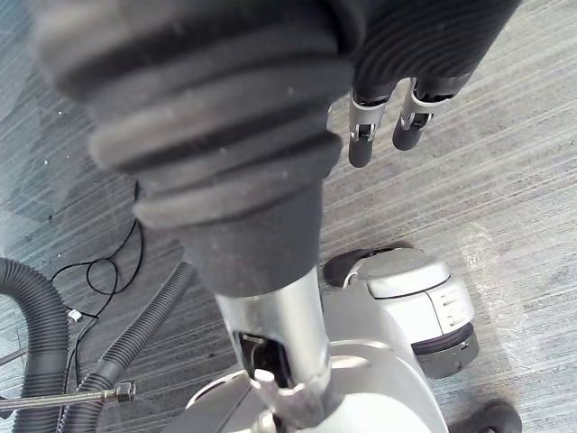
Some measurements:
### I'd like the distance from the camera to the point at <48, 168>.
About 84.0 centimetres.

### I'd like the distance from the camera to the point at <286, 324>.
About 6.3 centimetres.

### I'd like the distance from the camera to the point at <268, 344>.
About 6.5 centimetres.

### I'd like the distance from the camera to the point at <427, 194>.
About 54.2 centimetres.

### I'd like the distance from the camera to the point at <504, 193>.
About 51.0 centimetres.

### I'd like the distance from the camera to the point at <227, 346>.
About 63.8 centimetres.

